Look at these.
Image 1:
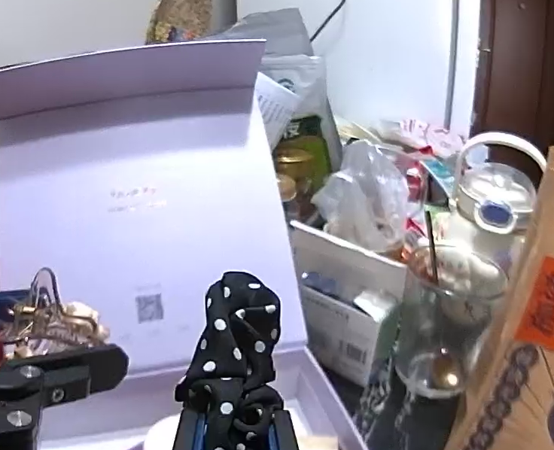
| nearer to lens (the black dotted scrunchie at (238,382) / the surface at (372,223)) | The black dotted scrunchie at (238,382) |
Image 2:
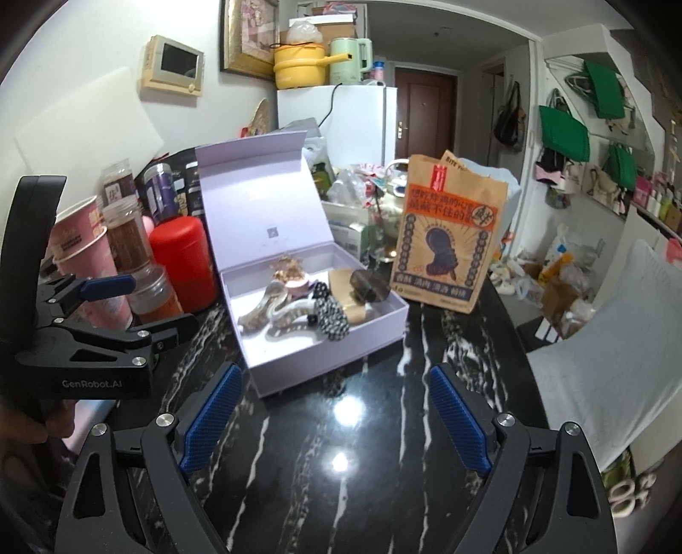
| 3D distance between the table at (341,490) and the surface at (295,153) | 58 cm |
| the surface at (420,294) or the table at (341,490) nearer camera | The table at (341,490) |
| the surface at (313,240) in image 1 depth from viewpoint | 40 cm |
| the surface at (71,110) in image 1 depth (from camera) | 35 cm |
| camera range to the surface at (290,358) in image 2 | 29 cm |
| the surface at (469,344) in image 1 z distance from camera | 38 cm |
